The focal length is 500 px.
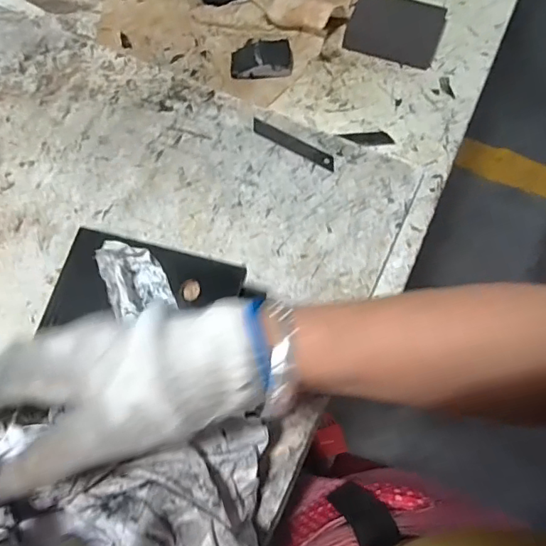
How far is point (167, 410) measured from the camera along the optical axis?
22.0 centimetres

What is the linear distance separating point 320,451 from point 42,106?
3.211ft

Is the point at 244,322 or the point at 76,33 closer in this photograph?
the point at 244,322

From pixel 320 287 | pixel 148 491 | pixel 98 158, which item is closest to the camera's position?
pixel 148 491

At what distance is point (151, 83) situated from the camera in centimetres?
55.9

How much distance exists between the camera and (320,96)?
1.882 ft

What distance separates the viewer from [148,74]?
1.847 ft

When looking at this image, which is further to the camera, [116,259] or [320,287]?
[320,287]

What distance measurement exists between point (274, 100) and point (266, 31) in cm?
9.6

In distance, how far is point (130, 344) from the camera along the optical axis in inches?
9.04

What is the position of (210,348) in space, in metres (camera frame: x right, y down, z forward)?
(-0.029, 0.036, 0.230)

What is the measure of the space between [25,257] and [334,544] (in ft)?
1.252

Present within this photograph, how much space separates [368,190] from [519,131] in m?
1.485

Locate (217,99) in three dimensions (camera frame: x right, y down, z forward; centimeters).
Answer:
(-6.1, -18.9, 55.3)

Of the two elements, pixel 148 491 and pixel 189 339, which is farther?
pixel 148 491

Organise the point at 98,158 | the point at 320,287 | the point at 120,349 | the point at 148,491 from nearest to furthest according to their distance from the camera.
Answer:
the point at 120,349, the point at 148,491, the point at 320,287, the point at 98,158

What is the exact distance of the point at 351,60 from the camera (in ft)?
1.935

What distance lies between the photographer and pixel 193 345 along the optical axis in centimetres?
23.0

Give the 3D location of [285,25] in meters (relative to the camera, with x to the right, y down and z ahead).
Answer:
(0.013, -0.281, 0.581)

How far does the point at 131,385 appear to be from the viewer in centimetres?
22.0

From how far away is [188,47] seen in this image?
1.929ft

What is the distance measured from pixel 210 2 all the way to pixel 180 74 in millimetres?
110

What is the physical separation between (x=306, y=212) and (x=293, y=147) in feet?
0.251
